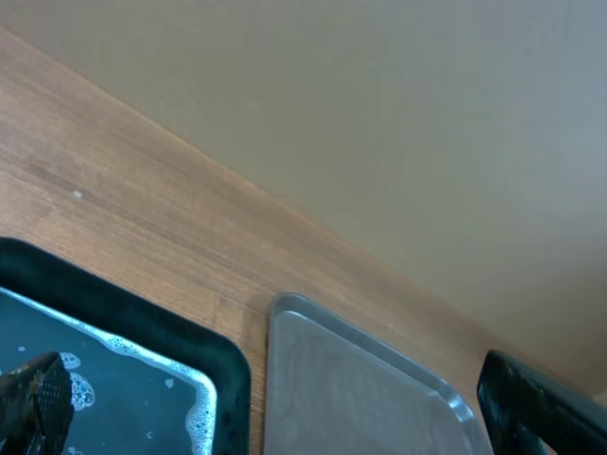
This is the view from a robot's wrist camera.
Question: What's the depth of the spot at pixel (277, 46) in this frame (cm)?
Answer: 53.3 cm

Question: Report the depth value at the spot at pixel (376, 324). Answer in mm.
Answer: 541 mm

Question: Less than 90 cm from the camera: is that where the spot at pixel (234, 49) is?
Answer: yes

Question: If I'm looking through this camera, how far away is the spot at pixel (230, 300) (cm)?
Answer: 38.8 cm

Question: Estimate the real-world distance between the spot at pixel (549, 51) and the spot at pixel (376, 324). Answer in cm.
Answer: 42.8 cm

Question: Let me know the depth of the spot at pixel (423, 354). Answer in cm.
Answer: 56.2 cm

